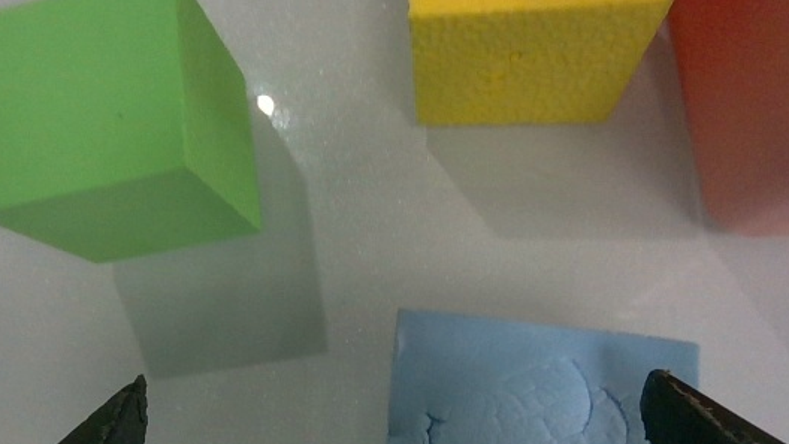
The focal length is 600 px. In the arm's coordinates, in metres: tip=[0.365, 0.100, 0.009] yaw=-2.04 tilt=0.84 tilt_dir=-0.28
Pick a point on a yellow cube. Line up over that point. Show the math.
Yellow cube: pixel (537, 5)
Spot straight below the gripper: (379, 399)
Error right in the picture ≈ 0.038 m
Error up in the picture ≈ 0.091 m
Picture right, in the arm's axes = (cos(yaw), sin(yaw)) = (cos(-2.04), sin(-2.04)) = (-0.452, -0.892)
Picture up, in the arm's axes = (-sin(yaw), cos(yaw)) = (0.892, -0.452)
Move = error right · picture right + error up · picture up = 0.038 · (-0.452, -0.892) + 0.091 · (0.892, -0.452) = (0.064, -0.075) m
Target = tip + move = (0.365, 0.100) + (0.064, -0.075) = (0.429, 0.025) m
Length of the move = √(0.064² + (-0.075)²) = 0.099 m
Already lined up (within 0.02 m)? 0.099 ≥ 0.02, so no
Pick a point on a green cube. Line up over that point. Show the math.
Green cube: pixel (103, 117)
Spot straight below the gripper: (379, 399)
Error right in the picture ≈ -0.070 m
Error up in the picture ≈ 0.072 m
Picture right, in the arm's axes = (cos(yaw), sin(yaw)) = (cos(-2.04), sin(-2.04)) = (-0.452, -0.892)
Picture up, in the arm's axes = (-sin(yaw), cos(yaw)) = (0.892, -0.452)
Move = error right · picture right + error up · picture up = -0.070 · (-0.452, -0.892) + 0.072 · (0.892, -0.452) = (0.096, 0.030) m
Target = tip + move = (0.365, 0.100) + (0.096, 0.030) = (0.461, 0.130) m
Length of the move = √(0.096² + 0.030²) = 0.101 m
Already lined up (within 0.02 m)? 0.101 ≥ 0.02, so no
